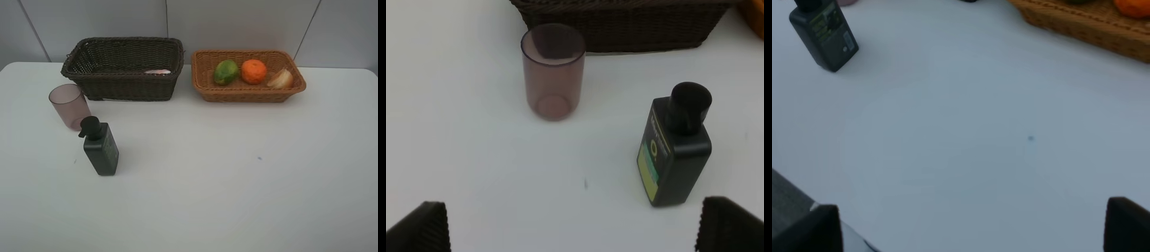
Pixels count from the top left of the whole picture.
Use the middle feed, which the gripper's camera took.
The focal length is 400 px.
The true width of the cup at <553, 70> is 63 mm.
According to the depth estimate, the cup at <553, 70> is 403 mm from the camera.
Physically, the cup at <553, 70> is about 111 mm in length.
